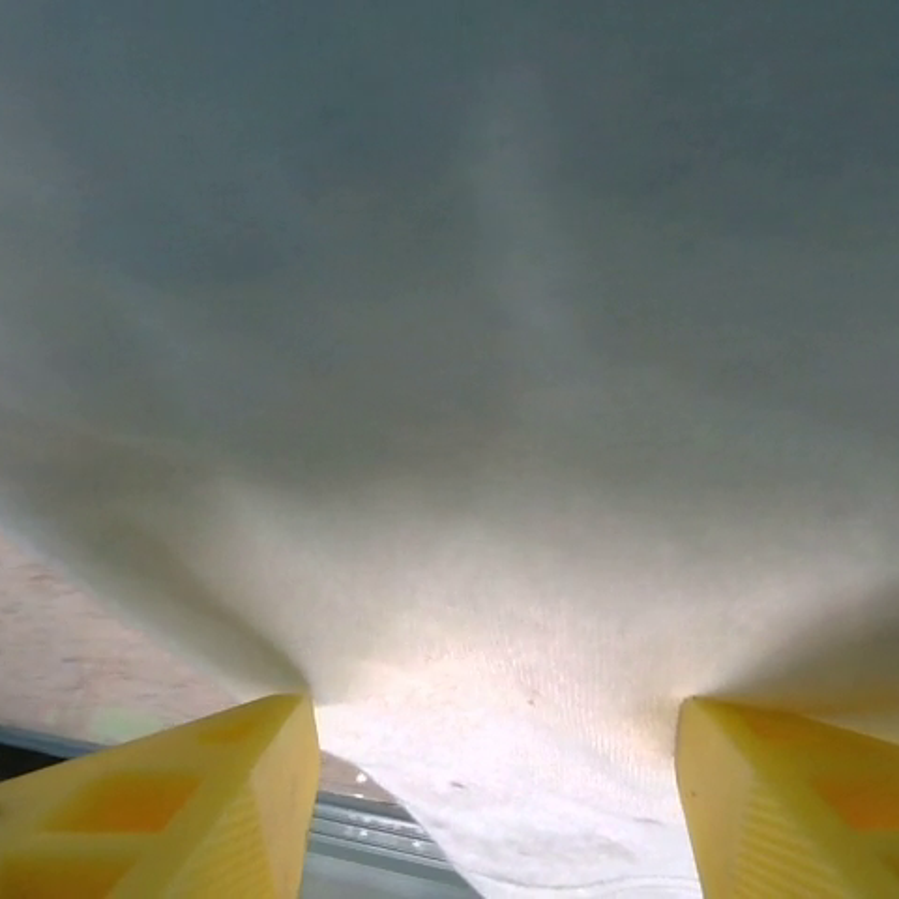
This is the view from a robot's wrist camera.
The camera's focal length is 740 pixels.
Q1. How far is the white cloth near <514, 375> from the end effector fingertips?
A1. 5.2 cm

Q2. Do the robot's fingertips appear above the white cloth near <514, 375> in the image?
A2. no

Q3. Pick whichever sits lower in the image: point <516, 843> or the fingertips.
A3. point <516, 843>

